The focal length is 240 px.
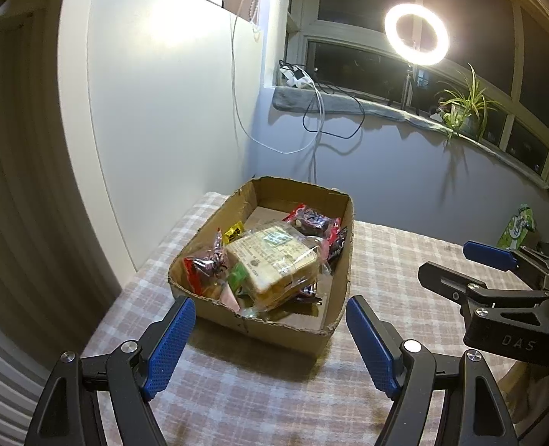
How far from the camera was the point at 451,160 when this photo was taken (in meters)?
0.647

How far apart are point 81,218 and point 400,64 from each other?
166.5 centimetres

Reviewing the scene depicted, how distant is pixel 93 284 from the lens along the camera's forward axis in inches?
9.95

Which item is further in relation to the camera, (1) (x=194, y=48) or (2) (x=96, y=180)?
(1) (x=194, y=48)

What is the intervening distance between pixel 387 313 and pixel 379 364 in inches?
9.11

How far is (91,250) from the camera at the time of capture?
0.215 meters

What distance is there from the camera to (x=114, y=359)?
58mm

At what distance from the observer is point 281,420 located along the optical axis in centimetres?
15.5

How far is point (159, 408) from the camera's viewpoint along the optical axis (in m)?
0.146

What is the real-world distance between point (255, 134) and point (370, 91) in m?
0.986

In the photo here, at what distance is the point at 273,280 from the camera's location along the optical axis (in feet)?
0.752

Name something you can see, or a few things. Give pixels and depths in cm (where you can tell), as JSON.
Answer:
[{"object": "wrapped bread loaf", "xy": [275, 257], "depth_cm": 25.9}, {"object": "ring light", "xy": [416, 33]}, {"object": "cardboard box", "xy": [286, 330], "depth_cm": 17.8}]

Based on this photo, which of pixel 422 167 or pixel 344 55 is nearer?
pixel 422 167

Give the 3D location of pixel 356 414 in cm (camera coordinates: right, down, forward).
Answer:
(7.9, 17.9, 15.8)

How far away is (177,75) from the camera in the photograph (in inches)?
11.28

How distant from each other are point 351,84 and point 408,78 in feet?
2.174

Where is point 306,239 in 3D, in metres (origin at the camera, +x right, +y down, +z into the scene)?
(0.038, 0.019, 0.282)

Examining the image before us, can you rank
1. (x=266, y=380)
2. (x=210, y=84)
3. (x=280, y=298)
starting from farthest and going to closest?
(x=210, y=84) > (x=280, y=298) > (x=266, y=380)
